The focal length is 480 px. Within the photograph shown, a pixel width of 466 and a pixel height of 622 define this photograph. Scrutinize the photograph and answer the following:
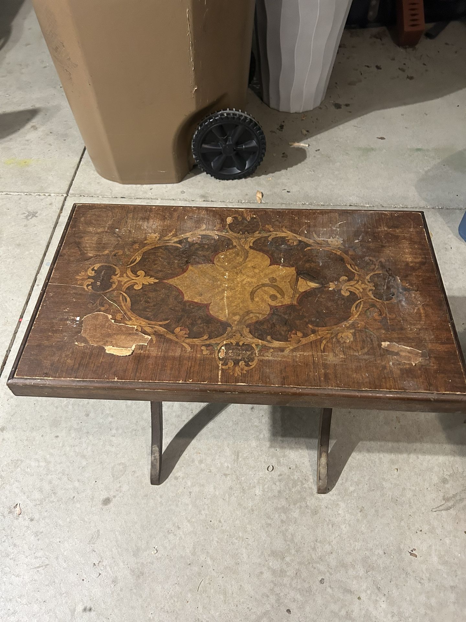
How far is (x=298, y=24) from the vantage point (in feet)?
7.89

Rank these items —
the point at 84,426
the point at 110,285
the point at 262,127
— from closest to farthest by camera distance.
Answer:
the point at 110,285 < the point at 84,426 < the point at 262,127

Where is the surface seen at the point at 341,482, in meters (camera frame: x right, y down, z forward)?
(0.36, 0.58, 1.63)

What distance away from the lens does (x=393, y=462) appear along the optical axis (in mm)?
1669

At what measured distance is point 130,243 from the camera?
1535 mm

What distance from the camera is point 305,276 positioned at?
1.45 metres

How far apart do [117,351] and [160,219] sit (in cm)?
53

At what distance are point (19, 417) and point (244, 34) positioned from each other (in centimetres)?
181

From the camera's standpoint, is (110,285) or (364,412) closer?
(110,285)

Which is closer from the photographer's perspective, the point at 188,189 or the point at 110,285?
the point at 110,285

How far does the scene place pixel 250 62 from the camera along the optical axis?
9.72ft

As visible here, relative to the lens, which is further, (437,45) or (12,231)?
(437,45)

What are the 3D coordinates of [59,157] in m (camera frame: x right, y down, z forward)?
(-0.96, -0.85, 2.67)

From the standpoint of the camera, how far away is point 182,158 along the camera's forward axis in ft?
7.96

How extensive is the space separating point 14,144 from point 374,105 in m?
2.14

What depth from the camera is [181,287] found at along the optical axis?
1.43m

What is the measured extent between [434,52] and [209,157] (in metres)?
2.10

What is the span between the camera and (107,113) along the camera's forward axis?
6.95 ft

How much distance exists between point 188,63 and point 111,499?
167cm

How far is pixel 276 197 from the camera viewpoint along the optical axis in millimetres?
2447

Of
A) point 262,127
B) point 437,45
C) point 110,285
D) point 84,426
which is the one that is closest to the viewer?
point 110,285

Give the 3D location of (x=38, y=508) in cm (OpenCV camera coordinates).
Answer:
(-63, 64, 158)

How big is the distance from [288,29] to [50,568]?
2.54m
